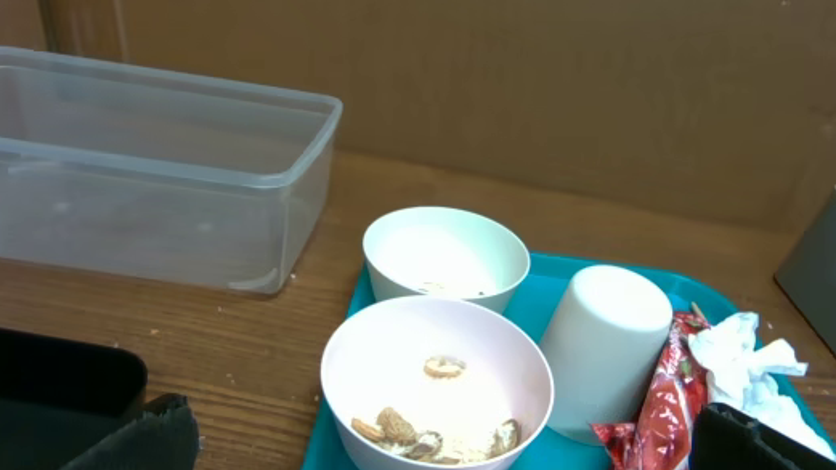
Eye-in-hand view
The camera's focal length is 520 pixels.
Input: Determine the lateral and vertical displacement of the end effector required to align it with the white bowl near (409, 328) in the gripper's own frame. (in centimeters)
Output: Go 2.1 cm to the left and 11.2 cm down.
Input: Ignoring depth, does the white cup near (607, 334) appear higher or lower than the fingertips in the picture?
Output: In the picture, the white cup near (607, 334) appears higher than the fingertips.
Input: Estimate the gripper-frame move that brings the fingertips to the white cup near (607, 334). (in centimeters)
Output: In the end effector's own frame, reaching the white cup near (607, 334) takes a move of 8.6 cm to the right, 9.6 cm down and 15.6 cm forward.
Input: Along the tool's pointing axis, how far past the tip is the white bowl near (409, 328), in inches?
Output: Still 7.3 in.
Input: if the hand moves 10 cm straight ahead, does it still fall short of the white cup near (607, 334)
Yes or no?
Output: Yes
